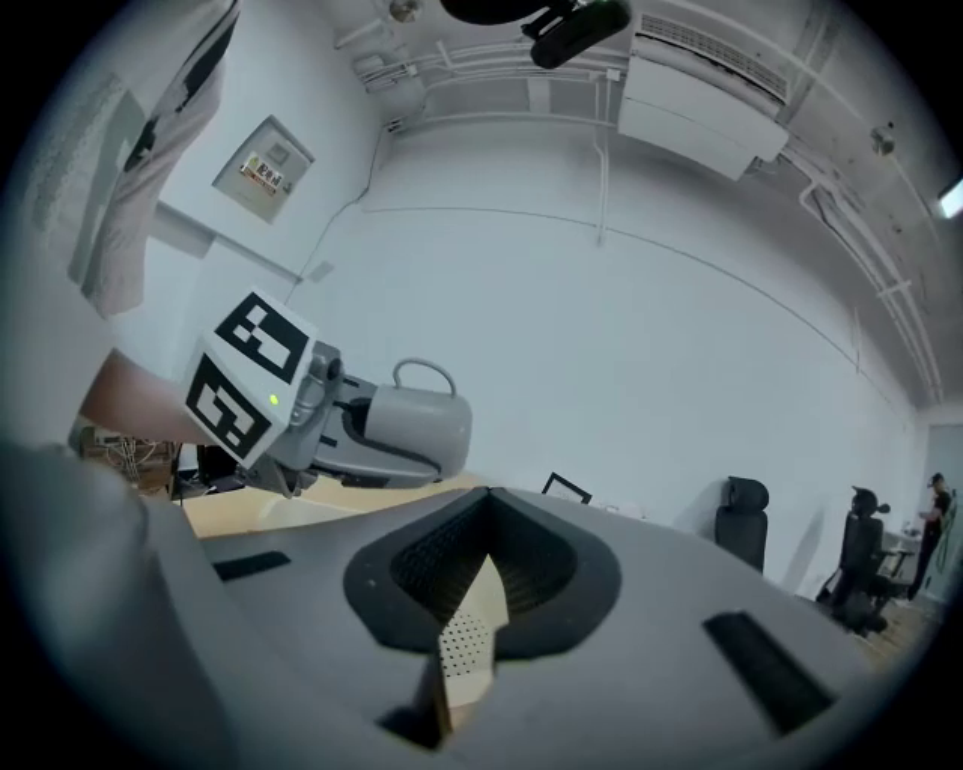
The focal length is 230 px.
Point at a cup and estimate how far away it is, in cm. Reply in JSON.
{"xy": [419, 421], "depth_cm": 19.0}
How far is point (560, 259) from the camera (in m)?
1.06
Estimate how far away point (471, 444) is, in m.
1.04
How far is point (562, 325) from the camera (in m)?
1.02
